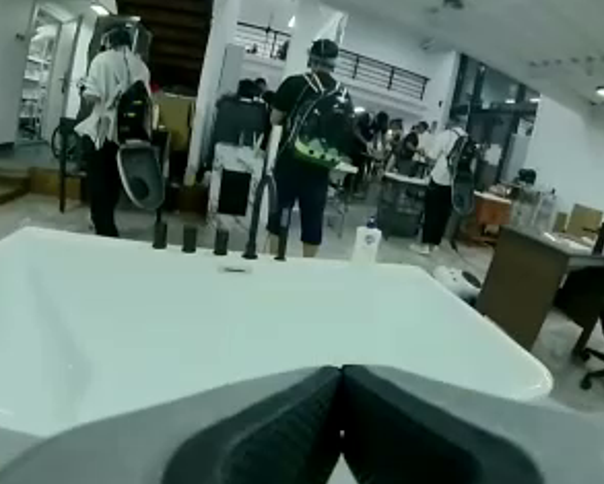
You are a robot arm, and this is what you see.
distance camera to the point at column 225, row 31 (inches) = 118
measured distance the point at column 184, row 38 to the point at column 260, row 274 (inches) = 146
closest between the point at column 163, row 365 and the point at column 85, row 242 = point at column 163, row 365
farther item, the point at column 184, row 38 vs the point at column 357, row 264 = point at column 184, row 38
Euclidean distance the point at column 163, row 365 to the point at column 357, row 264 (inches) = 30
the point at column 178, row 91 camera range (inches) = 131
the point at column 260, row 274 observed depth (inches) = 38
